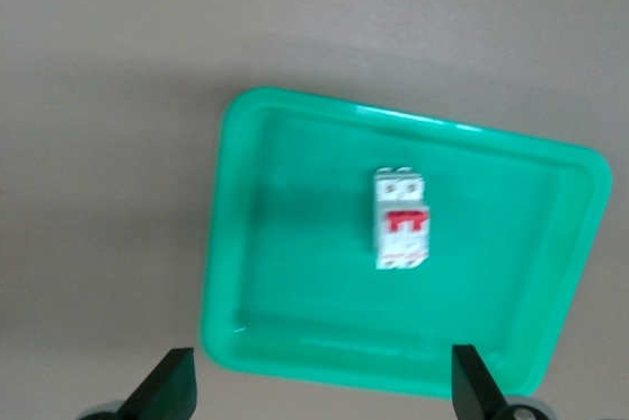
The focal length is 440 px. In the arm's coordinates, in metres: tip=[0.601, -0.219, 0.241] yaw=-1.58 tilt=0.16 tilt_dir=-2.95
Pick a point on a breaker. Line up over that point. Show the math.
Breaker: pixel (400, 209)
Where the gripper would land: (328, 191)
Offset right in the picture ≈ 0.055 m
Offset up in the picture ≈ 0.003 m
Picture right, in the arm's axes = (cos(yaw), sin(yaw)) = (cos(-1.58), sin(-1.58)) = (-0.009, -1.000)
Picture up, in the arm's axes = (-sin(yaw), cos(yaw)) = (1.000, -0.009)
Move = offset right × picture right + offset up × picture up = 0.055 × (-0.009, -1.000) + 0.003 × (1.000, -0.009) = (0.003, -0.055) m
Goal = tip + move = (0.601, -0.219) + (0.003, -0.055) = (0.604, -0.274) m
Length of the move = √(0.003² + (-0.055)²) = 0.055 m
Lined up before moving (within 0.02 m)? 0.055 ≥ 0.02, so no
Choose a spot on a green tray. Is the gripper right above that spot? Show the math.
Green tray: pixel (300, 306)
Where the gripper would land: (328, 191)
Offset right in the picture ≈ -0.031 m
Offset up in the picture ≈ -0.114 m
Picture right, in the arm's axes = (cos(yaw), sin(yaw)) = (cos(-1.58), sin(-1.58)) = (-0.009, -1.000)
Picture up, in the arm's axes = (-sin(yaw), cos(yaw)) = (1.000, -0.009)
Move = offset right × picture right + offset up × picture up = -0.031 × (-0.009, -1.000) + (-0.114) × (1.000, -0.009) = (-0.114, 0.032) m
Goal = tip + move = (0.601, -0.219) + (-0.114, 0.032) = (0.487, -0.187) m
Length of the move = √((-0.114)² + 0.032²) = 0.118 m
Lined up (within 0.02 m)? 0.118 ≥ 0.02, so no
